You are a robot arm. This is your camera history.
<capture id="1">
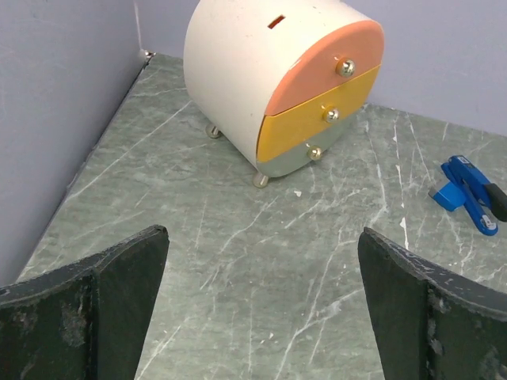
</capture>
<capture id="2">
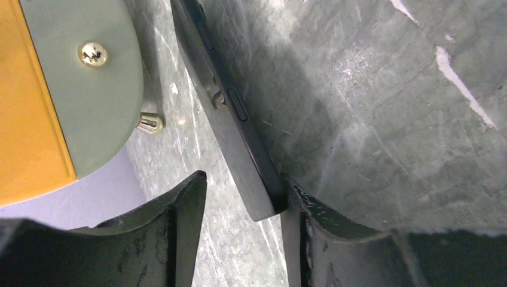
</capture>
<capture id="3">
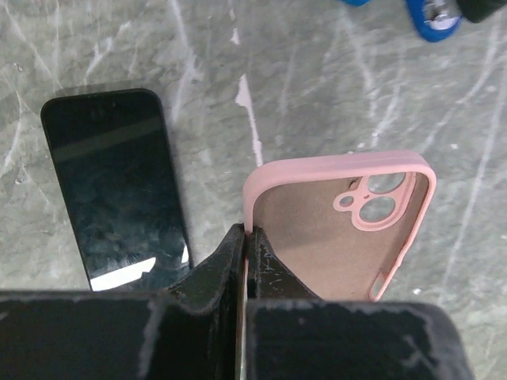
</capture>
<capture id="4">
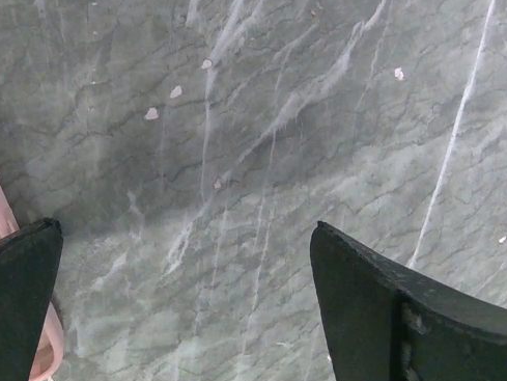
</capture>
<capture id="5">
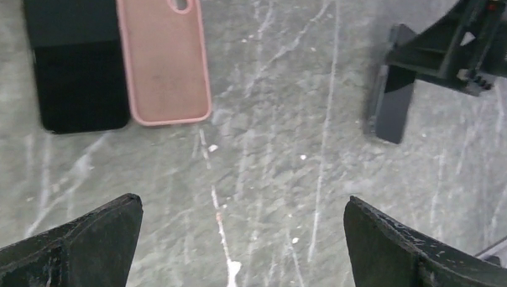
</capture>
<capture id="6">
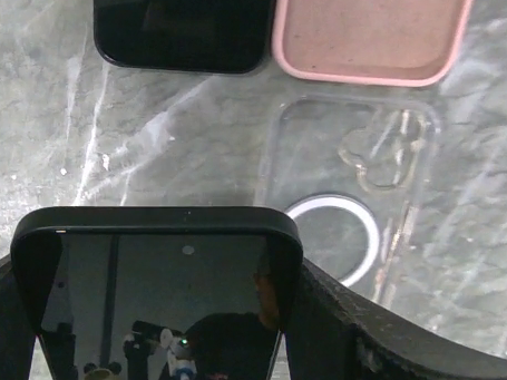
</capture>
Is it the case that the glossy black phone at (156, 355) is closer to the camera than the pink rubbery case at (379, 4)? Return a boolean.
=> true
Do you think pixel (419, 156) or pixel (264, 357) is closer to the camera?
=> pixel (264, 357)
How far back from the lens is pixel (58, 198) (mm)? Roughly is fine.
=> 215 mm
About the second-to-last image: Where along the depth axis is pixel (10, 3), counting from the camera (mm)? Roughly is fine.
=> 292 mm
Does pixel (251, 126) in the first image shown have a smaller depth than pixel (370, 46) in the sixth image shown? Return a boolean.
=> false
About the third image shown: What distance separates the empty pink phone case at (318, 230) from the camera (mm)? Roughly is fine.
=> 150 mm
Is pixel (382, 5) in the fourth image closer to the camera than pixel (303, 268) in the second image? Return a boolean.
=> false
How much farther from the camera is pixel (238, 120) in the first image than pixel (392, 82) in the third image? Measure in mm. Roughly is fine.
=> 174 mm
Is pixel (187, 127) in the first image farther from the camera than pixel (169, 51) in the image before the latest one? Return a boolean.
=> true
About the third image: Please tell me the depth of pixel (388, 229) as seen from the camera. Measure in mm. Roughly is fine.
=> 153 mm
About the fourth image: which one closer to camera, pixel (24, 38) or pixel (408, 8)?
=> pixel (24, 38)
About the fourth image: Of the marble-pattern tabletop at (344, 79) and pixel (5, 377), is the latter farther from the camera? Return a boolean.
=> false
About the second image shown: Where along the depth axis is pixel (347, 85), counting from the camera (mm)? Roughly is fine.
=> 104 mm
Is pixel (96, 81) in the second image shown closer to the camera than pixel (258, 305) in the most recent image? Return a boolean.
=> false
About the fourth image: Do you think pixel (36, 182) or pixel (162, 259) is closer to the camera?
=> pixel (36, 182)
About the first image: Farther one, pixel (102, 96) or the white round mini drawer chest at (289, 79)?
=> pixel (102, 96)
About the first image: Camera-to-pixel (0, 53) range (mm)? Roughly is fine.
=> 356 mm
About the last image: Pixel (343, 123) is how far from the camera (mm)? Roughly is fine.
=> 224 mm
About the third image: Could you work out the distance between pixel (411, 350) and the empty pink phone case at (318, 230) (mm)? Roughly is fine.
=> 120 mm
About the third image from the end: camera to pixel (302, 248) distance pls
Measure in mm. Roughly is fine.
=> 187 mm
